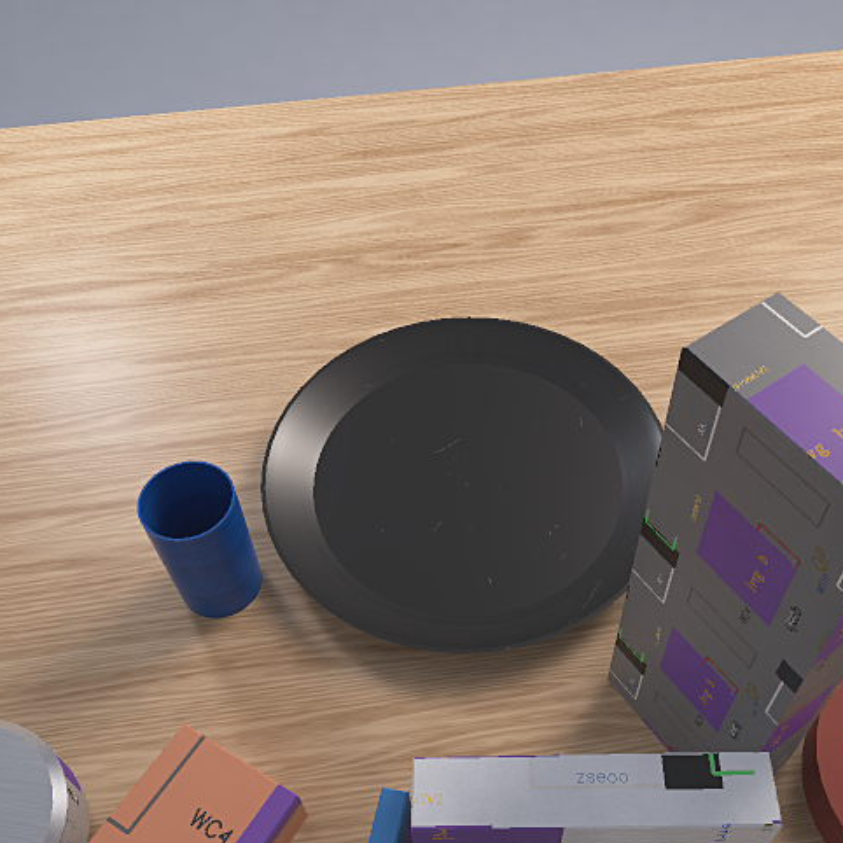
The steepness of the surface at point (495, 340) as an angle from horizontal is 28 degrees.
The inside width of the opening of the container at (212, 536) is 3.8 cm.
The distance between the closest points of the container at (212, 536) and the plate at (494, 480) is 0.9 cm.
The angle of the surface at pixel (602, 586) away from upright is 62 degrees.
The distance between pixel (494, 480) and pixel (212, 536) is 15.0 cm.
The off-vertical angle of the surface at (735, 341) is 90 degrees.
